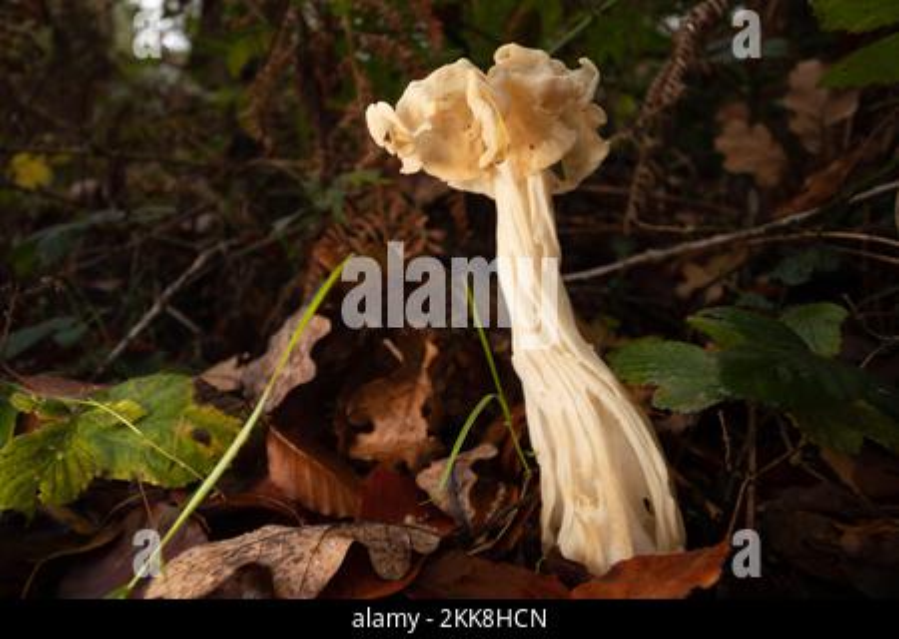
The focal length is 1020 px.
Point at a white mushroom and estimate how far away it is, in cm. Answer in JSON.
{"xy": [550, 352], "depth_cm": 24.1}
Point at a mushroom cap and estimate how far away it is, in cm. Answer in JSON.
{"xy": [496, 122], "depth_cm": 22.4}
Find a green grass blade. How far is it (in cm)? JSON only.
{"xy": [242, 434], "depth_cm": 22.8}
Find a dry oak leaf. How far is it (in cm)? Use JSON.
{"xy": [292, 558], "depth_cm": 21.3}
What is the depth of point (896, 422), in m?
0.224
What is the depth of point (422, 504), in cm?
25.3
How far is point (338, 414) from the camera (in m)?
0.285
